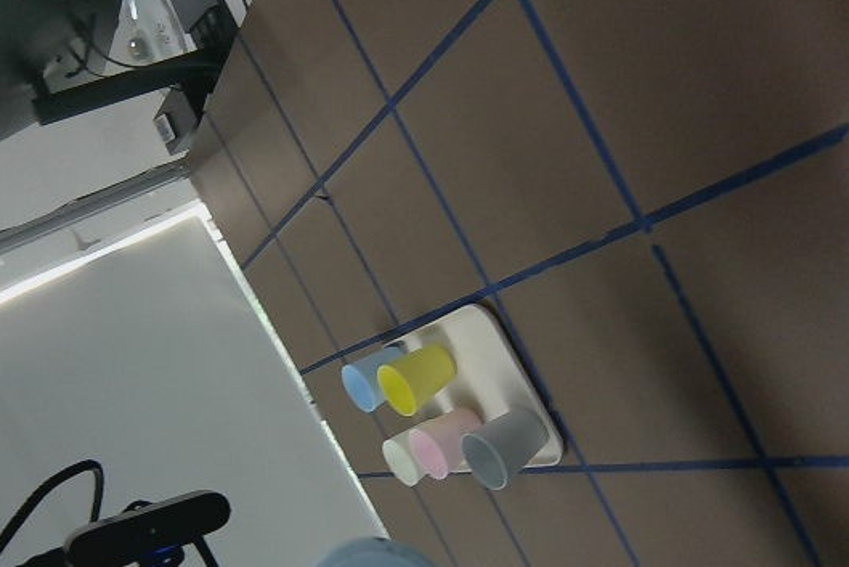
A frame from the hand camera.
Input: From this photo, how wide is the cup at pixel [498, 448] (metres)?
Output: 0.065m
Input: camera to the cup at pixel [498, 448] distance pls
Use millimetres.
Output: 862mm
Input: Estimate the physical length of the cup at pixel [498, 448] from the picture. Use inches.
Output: 4.0in
